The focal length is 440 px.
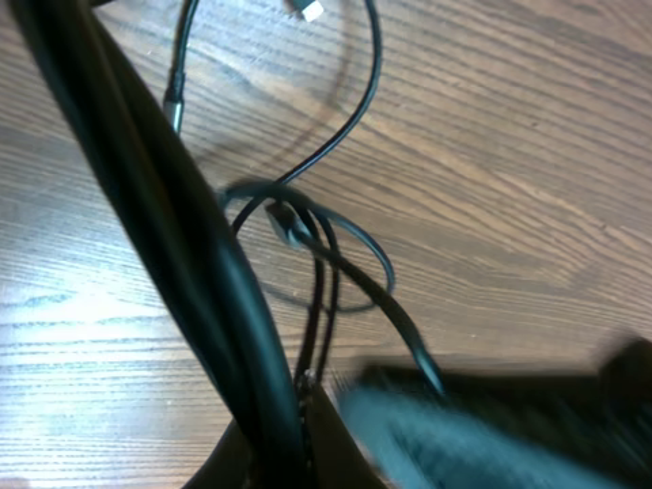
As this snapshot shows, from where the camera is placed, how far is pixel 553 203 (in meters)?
0.380

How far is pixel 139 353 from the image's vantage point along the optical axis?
0.296 meters

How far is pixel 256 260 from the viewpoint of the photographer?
296 millimetres

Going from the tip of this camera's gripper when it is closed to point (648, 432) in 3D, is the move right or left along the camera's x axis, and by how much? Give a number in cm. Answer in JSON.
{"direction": "right", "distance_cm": 8.6}

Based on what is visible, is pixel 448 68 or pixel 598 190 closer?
pixel 448 68

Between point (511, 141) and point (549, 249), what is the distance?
0.125 metres

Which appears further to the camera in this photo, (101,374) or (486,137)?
(486,137)

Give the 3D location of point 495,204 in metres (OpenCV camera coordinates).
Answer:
(0.131, -0.031, 0.354)

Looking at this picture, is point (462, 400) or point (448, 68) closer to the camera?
point (462, 400)

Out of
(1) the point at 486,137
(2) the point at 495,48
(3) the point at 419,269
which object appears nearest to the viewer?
(2) the point at 495,48

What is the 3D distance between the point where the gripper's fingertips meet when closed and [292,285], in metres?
0.223

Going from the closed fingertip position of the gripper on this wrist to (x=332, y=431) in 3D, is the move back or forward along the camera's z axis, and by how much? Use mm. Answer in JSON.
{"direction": "back", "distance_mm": 26}

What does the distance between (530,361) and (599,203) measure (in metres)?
0.181

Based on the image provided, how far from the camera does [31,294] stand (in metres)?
0.248

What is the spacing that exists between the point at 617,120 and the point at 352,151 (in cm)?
22.9

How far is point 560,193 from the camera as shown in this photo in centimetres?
37.7

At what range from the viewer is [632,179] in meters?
0.404

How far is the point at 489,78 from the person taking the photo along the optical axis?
0.300 meters

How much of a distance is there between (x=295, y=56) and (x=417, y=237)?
0.531ft

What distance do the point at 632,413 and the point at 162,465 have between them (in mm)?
348

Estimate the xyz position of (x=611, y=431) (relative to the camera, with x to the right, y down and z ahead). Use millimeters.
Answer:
(69, 45, 111)

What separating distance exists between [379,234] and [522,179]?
0.124 meters

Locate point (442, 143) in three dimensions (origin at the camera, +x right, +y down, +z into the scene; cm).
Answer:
(7.9, -7.0, 30.9)

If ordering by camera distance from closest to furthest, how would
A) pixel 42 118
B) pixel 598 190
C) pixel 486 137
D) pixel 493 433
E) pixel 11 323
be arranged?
pixel 493 433 < pixel 42 118 < pixel 11 323 < pixel 486 137 < pixel 598 190

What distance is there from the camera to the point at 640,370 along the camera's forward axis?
132 millimetres

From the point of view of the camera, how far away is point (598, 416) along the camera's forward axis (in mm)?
115

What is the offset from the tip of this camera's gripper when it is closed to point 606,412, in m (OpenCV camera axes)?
(0.078, 0.009, 0.021)
